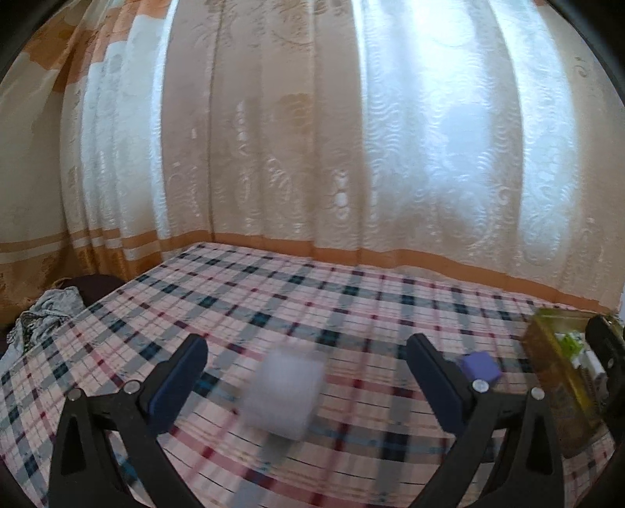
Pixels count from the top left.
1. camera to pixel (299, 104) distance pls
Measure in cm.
31.8 centimeters
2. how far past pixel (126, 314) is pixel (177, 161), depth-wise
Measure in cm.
15.3 centimeters
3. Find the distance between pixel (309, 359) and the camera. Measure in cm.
19.2 centimeters
